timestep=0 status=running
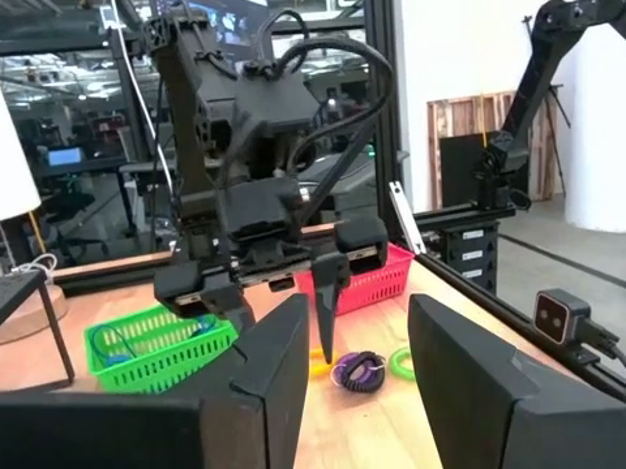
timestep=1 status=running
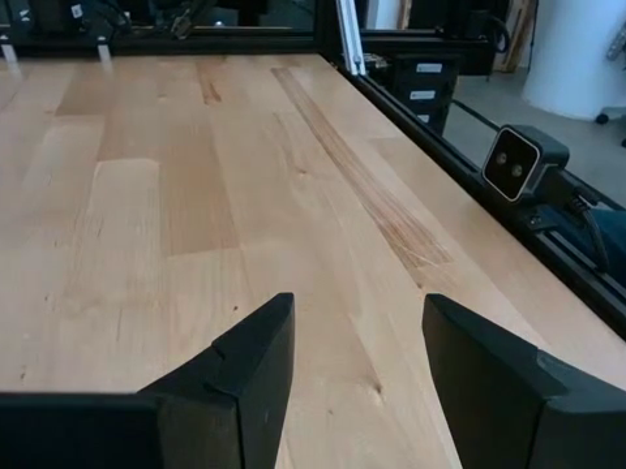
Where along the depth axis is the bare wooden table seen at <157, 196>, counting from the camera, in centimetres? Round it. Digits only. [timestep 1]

36

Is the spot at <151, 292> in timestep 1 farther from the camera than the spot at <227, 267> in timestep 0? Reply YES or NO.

NO

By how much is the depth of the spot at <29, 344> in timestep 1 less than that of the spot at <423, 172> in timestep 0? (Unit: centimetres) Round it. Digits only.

330

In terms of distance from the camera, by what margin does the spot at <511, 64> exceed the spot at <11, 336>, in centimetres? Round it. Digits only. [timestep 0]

270

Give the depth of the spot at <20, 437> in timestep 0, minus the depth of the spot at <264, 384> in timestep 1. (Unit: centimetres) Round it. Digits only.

-4

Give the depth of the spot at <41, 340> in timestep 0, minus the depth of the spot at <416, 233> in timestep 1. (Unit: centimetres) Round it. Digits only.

29

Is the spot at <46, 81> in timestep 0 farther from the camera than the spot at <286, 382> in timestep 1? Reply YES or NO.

YES

